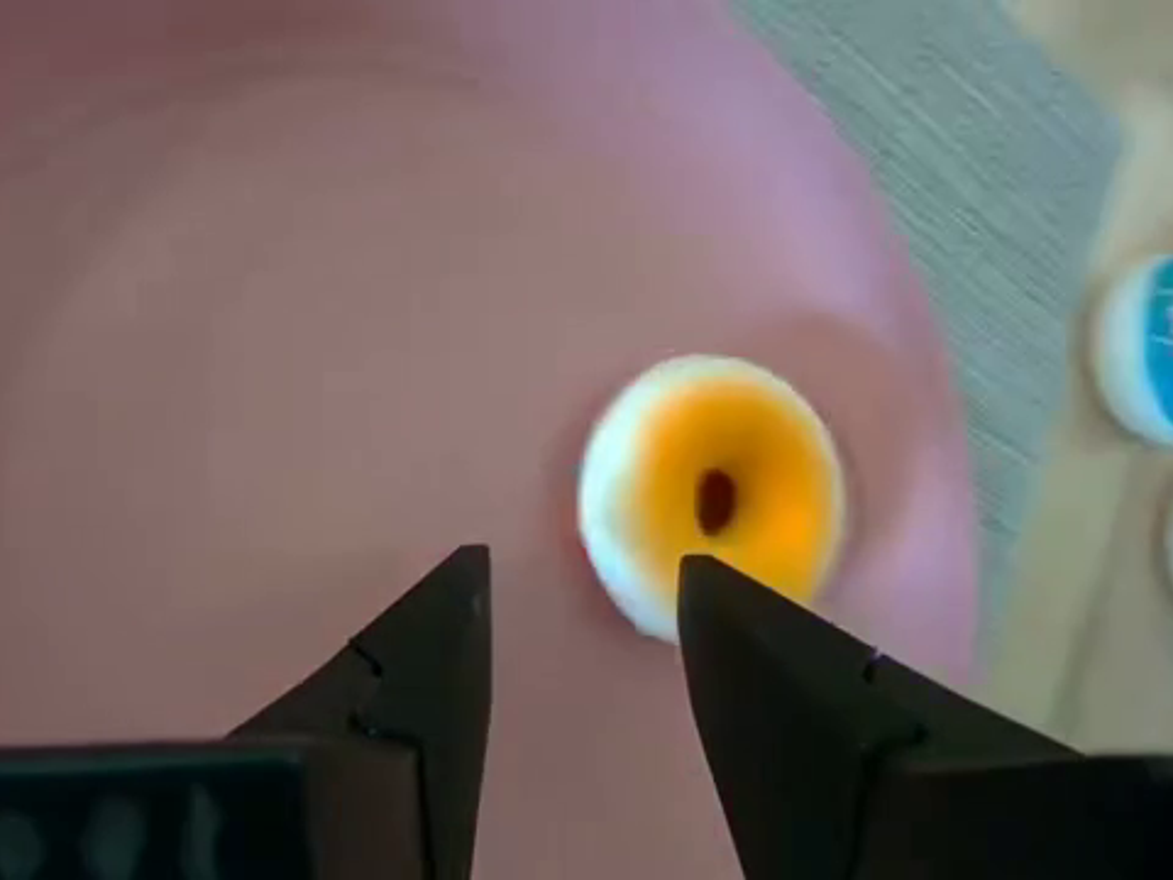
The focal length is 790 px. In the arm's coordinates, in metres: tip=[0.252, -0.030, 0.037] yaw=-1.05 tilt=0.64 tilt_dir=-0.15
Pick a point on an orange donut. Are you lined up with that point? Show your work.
Orange donut: pixel (717, 497)
Where the gripper would land, going straight down: (496, 580)
Offset right in the picture ~ 0.040 m
Offset up in the picture ~ 0.015 m
Picture right, in the arm's axes = (cos(yaw), sin(yaw)) = (cos(-1.05), sin(-1.05)) = (0.498, -0.867)
Picture up, in the arm's axes = (-sin(yaw), cos(yaw)) = (0.867, 0.498)
Move = offset right * picture right + offset up * picture up = 0.040 * (0.498, -0.867) + 0.015 * (0.867, 0.498) = (0.033, -0.027) m
Goal = tip + move = (0.252, -0.030) + (0.033, -0.027) = (0.285, -0.057) m
Distance to move = sqrt(0.033**2 + (-0.027)**2) = 0.043 m
Lined up (within 0.02 m)? 0.043 >= 0.02, so no
